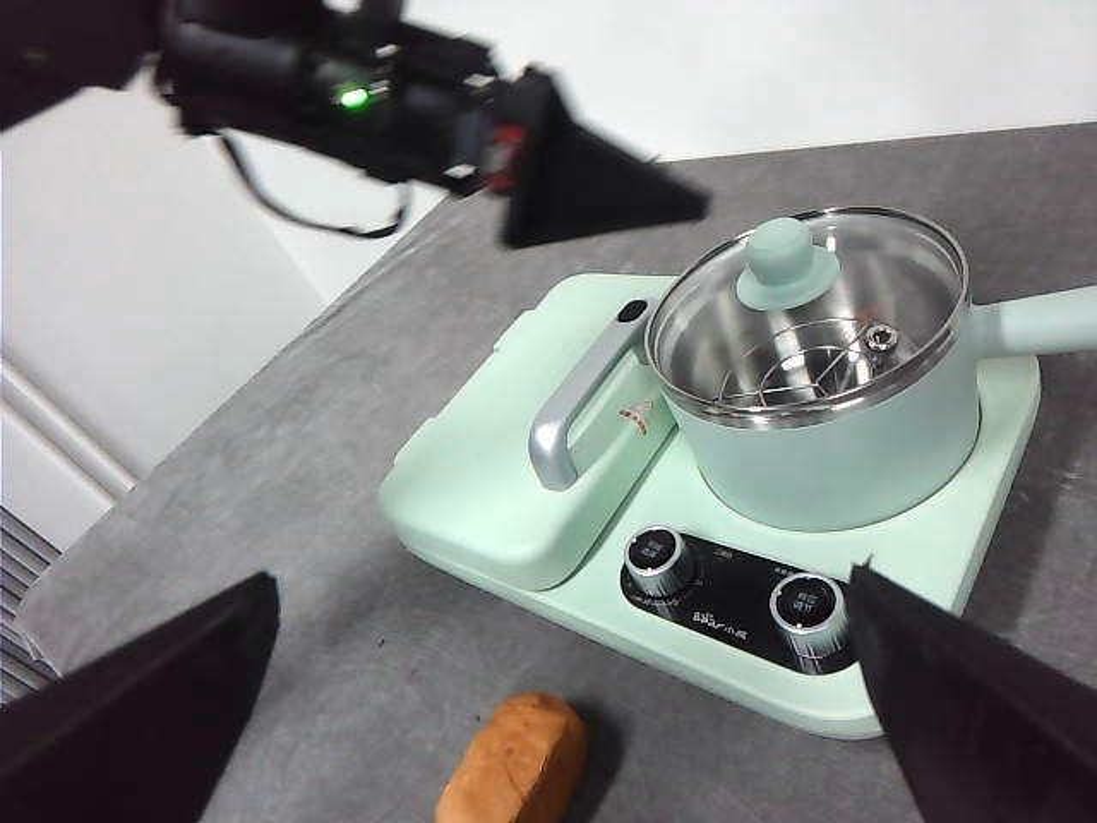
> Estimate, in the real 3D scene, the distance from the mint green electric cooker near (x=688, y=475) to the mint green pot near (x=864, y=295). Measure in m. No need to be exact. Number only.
0.15
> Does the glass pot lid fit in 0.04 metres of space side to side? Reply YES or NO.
NO
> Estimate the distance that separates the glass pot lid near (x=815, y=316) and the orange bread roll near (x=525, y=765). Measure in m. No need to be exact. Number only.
0.26
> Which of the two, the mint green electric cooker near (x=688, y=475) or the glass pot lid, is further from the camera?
mint green electric cooker
